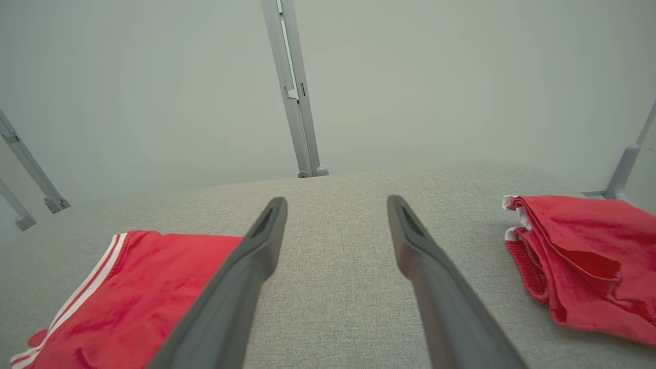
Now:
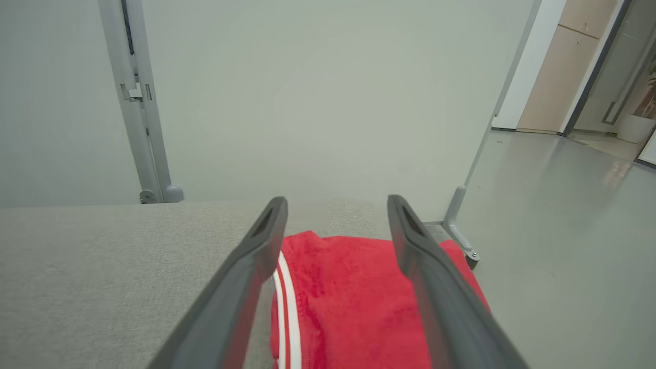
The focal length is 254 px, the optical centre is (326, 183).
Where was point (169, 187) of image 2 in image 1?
[318, 168]
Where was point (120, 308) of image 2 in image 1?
[344, 237]
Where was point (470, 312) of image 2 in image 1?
on the gripper
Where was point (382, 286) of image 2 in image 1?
[586, 215]
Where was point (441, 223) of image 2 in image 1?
[603, 193]
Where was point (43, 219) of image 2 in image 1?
[262, 187]
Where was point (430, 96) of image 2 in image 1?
[585, 40]
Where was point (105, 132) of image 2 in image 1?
[274, 127]
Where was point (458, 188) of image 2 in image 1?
[628, 149]
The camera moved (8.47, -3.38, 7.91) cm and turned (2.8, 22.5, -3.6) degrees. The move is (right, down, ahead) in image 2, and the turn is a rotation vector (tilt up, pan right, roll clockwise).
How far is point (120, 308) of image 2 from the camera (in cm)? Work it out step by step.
Match in image 1: (344, 237)
Lens distortion: too large to triangulate
Depth by eye ~ 23.2 cm
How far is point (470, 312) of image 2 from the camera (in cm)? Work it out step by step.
Match in image 1: it moves with the camera, so can't triangulate
Depth by eye ~ 6.1 cm
